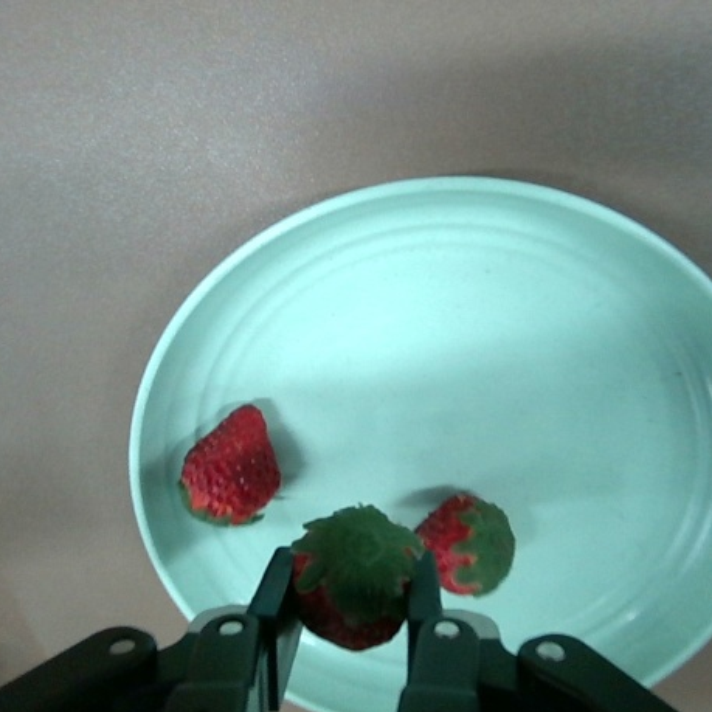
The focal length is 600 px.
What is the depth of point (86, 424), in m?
0.21
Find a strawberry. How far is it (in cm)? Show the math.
Pixel: (228, 480)
Endpoints: (215, 428), (243, 523)
Apparent span = √((243 − 215)² + (523 − 428)²) = 99 px
Physical span ≈ 3.1 cm
Distance = focal length × physical span ÷ apparent span = 600 × 3.1 ÷ 99 = 18.8 cm
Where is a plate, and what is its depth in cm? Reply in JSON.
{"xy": [495, 337], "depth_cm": 18.7}
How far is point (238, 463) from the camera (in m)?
0.18
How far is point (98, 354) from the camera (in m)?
0.20
